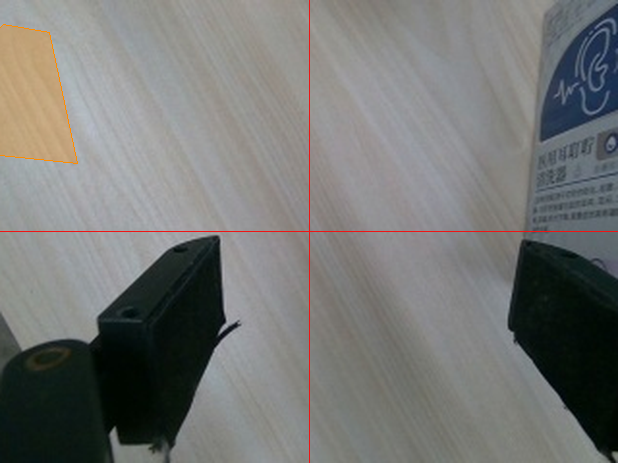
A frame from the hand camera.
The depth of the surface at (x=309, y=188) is 19.9 centimetres.
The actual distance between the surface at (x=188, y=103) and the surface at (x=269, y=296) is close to 9.8 centimetres.
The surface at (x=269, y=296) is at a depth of 19.8 centimetres.
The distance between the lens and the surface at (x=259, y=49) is 19.8 centimetres.
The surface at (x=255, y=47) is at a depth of 19.8 centimetres.
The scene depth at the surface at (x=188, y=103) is 19.7 centimetres.
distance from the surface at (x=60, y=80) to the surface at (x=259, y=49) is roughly 9.2 centimetres
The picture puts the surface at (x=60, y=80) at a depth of 19.5 centimetres.
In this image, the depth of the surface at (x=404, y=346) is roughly 19.9 centimetres.
